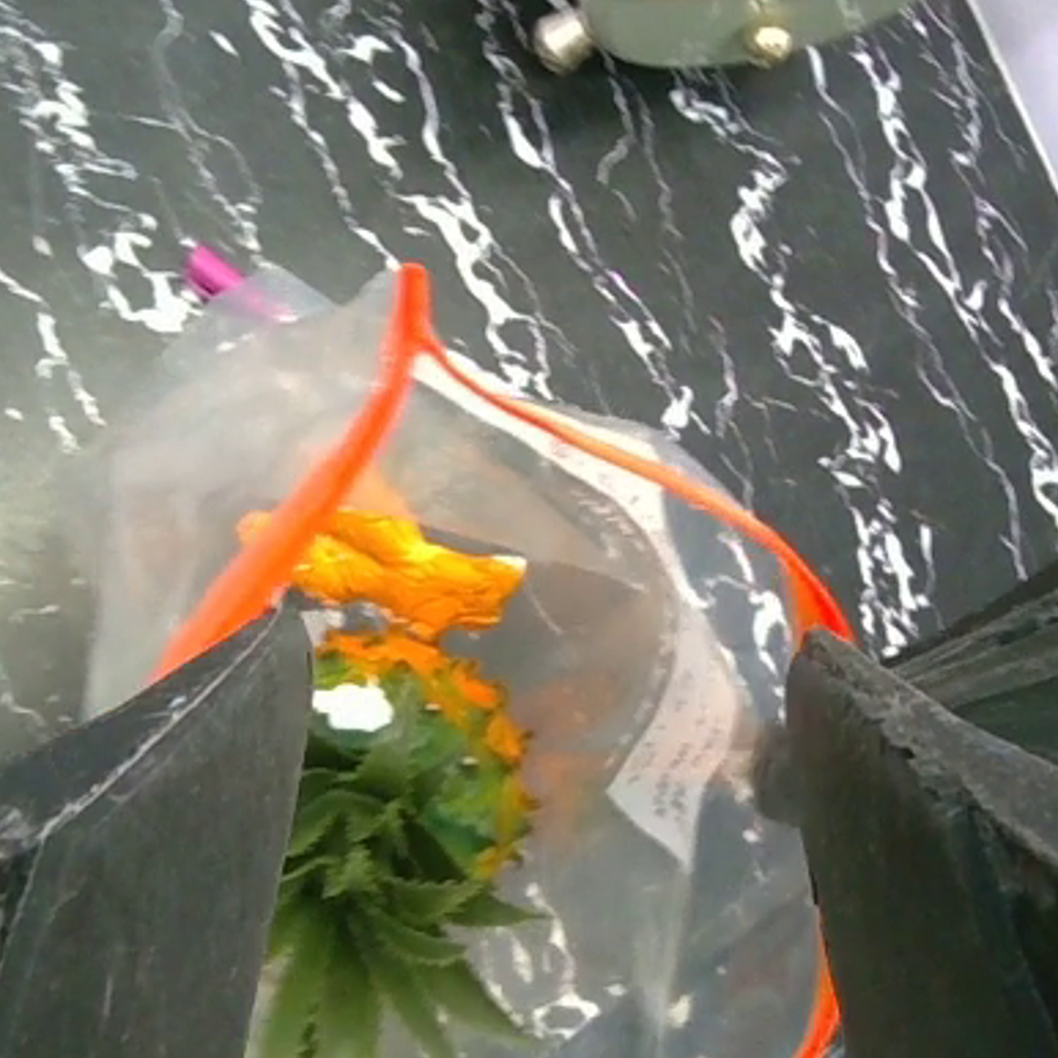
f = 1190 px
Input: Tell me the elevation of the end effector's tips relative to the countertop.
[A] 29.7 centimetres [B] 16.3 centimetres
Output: A
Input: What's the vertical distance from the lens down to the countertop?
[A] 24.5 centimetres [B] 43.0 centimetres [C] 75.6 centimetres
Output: B
